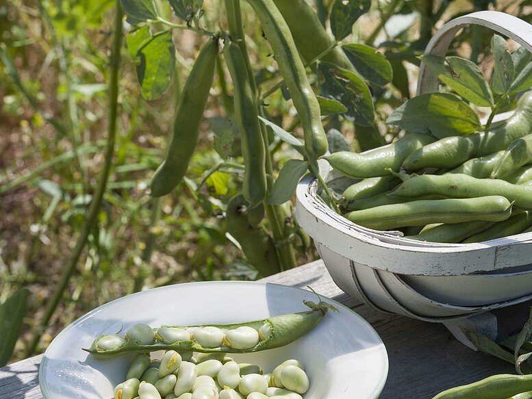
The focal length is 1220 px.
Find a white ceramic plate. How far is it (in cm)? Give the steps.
Pixel: (319, 351)
Edge pixels: (39, 375), (385, 363)
Span in pixels = sqrt((385 - 39)^2 + (375 - 363)^2) = 346 px
Physical span ≈ 22.6 cm
Depth = focal length * physical span / span in pixels = 1220 * 22.6 / 346 = 79.7 cm
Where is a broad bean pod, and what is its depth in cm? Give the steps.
Pixel: (263, 326)
Edge pixels: (83, 349), (333, 308)
Span in pixels = sqrt((333 - 83)^2 + (349 - 308)^2) = 253 px
Physical span ≈ 17.3 cm
Depth = focal length * physical span / span in pixels = 1220 * 17.3 / 253 = 83.4 cm
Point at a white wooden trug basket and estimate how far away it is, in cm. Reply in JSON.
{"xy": [516, 255], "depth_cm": 81.3}
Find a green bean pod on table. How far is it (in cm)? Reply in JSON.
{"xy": [477, 396], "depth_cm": 80.6}
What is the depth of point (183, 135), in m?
0.94
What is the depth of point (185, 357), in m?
0.82
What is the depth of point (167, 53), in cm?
95.6
